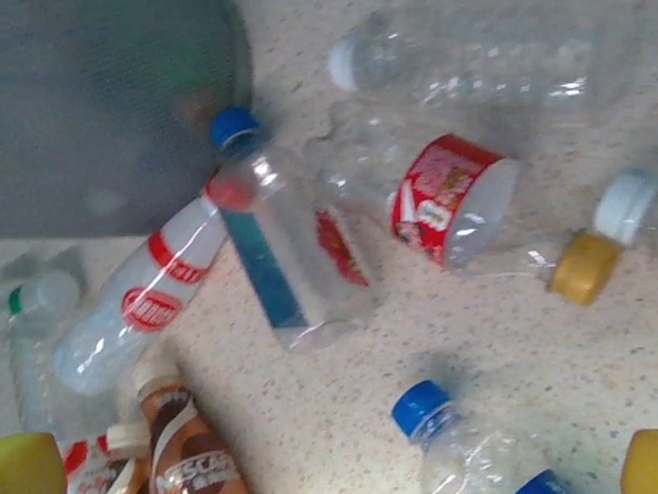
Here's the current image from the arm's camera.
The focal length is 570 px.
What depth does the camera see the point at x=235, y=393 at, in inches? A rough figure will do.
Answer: I'd estimate 16 in.
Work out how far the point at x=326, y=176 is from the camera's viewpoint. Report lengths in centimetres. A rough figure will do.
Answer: It's about 30 cm away.
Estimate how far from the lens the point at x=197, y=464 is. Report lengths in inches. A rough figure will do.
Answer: The camera is 14 in from the point at x=197, y=464.
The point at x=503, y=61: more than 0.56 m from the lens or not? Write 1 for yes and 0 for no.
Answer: 0
